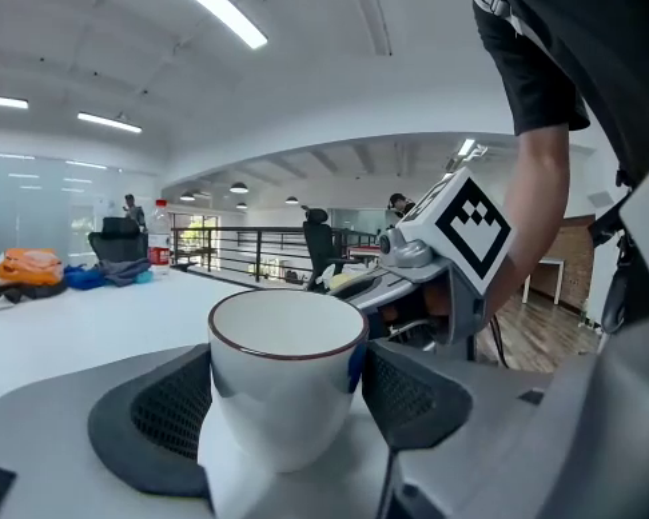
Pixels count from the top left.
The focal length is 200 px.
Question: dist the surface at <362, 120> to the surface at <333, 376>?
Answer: 2.91 m.

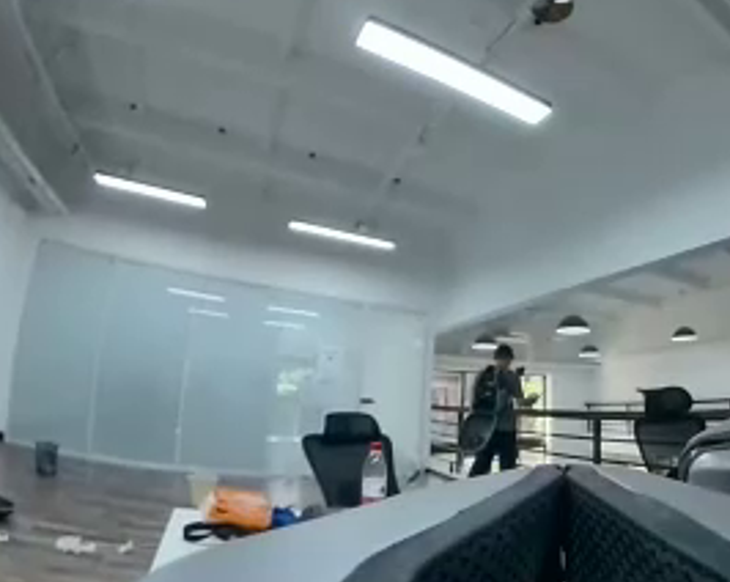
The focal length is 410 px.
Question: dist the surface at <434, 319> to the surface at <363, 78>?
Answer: 3.74 m.

